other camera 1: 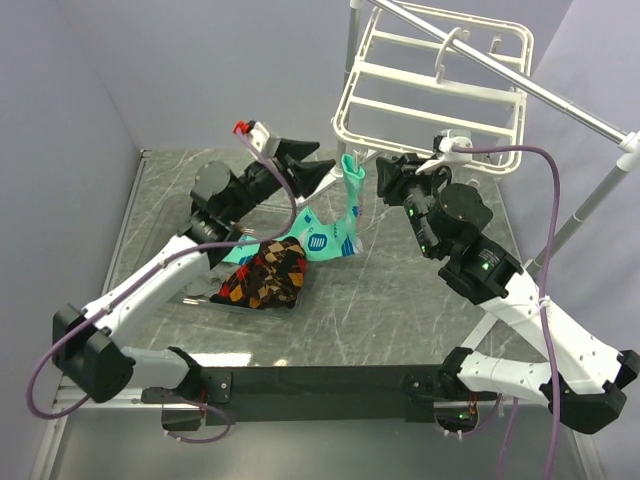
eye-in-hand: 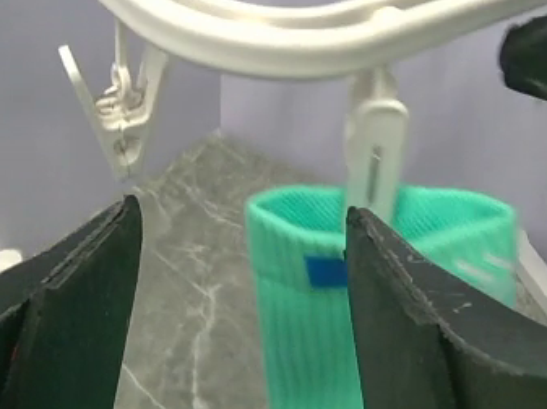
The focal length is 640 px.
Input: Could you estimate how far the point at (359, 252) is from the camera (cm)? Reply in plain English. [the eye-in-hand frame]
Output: The distance between the camera and the point at (359, 252) comes out to 13.1 cm.
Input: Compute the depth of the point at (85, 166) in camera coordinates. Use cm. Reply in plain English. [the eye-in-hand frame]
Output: The point at (85, 166) is at a depth of 75.4 cm.
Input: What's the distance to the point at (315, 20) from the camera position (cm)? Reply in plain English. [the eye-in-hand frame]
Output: The camera depth at the point at (315, 20) is 14.8 cm.
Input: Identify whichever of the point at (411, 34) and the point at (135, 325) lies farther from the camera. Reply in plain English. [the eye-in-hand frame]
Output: Of the point at (411, 34) and the point at (135, 325), the camera is farther from the point at (135, 325).
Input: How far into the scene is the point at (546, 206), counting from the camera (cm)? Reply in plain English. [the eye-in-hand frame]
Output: Looking through the camera, the point at (546, 206) is about 75.2 cm away.
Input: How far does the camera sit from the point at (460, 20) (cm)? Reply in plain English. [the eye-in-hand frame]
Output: Along the camera's viewing axis, the point at (460, 20) is 16.5 cm out.
